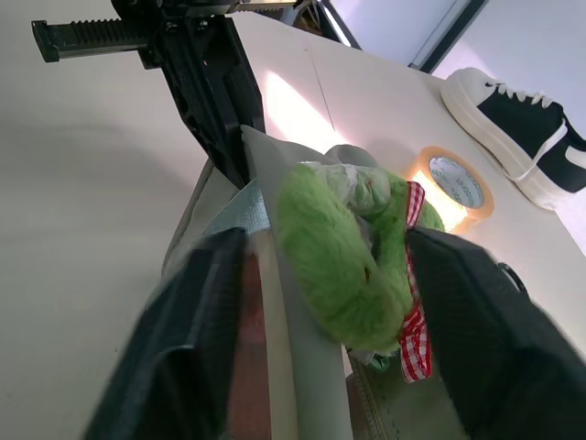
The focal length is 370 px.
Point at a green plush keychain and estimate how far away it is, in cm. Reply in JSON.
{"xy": [351, 269], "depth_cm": 8.3}
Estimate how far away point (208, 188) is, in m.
0.178
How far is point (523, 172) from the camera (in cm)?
53.4
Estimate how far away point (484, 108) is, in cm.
55.5
